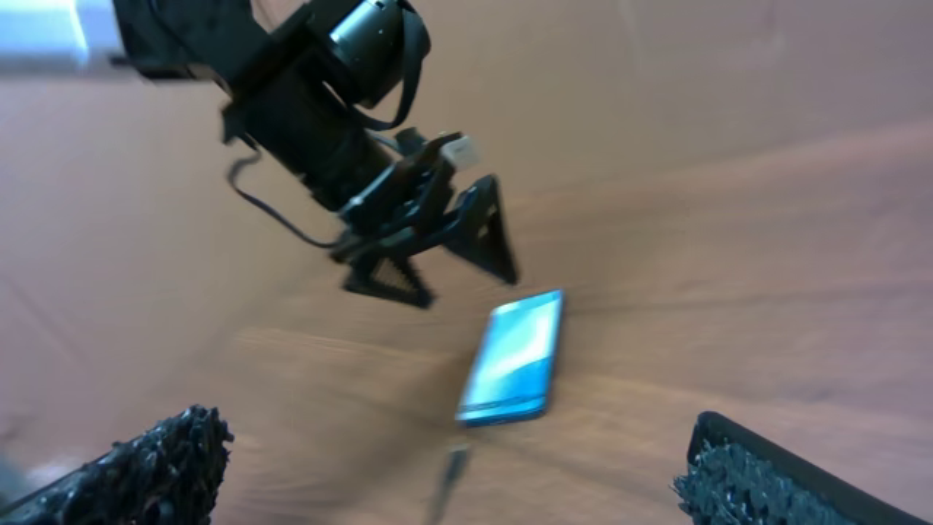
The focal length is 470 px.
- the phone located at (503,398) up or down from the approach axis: Down
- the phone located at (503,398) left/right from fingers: Right: 3 cm
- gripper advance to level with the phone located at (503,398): 23 cm
